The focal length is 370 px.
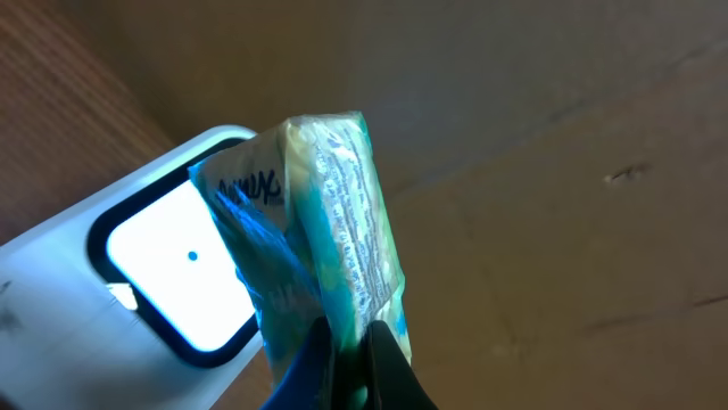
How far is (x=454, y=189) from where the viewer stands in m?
0.220

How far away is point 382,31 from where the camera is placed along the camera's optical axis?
0.191 m

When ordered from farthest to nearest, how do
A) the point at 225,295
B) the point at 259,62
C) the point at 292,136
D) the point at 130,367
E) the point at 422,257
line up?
1. the point at 422,257
2. the point at 259,62
3. the point at 225,295
4. the point at 130,367
5. the point at 292,136

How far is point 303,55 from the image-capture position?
0.689 ft

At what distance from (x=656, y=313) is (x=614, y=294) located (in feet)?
0.087

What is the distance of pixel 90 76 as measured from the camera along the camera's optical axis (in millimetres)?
218

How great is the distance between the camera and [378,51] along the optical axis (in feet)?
0.644

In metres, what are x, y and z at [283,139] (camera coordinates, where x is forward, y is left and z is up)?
(0.075, 0.016, 0.013)

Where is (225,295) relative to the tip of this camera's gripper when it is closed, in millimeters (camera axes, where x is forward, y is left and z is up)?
(52, 54, -2)

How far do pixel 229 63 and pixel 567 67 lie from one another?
188mm

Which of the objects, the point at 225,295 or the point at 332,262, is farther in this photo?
the point at 225,295

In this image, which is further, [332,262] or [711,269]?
[711,269]

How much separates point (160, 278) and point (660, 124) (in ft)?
0.747

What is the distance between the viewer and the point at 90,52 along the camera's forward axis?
0.736ft

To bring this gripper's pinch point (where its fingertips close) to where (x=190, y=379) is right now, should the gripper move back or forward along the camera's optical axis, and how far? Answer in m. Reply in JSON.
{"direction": "forward", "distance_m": 0.038}

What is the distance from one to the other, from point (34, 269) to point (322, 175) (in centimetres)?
10.3

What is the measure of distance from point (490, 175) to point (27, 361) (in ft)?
0.710

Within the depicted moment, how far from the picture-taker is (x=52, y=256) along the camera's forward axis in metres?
0.115

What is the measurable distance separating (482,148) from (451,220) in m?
0.050

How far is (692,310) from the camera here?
21.1 centimetres

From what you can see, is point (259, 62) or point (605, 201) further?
point (259, 62)

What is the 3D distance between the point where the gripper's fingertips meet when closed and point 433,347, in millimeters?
213

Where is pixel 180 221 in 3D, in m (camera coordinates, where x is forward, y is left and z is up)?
(0.142, 0.070, -0.007)

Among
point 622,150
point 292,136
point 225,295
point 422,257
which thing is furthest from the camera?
point 422,257

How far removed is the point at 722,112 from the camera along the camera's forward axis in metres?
0.164

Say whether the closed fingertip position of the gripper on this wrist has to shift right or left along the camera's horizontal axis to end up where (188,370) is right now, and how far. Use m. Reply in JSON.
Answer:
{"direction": "left", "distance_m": 0.062}

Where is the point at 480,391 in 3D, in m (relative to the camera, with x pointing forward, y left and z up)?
(0.294, -0.096, -0.150)
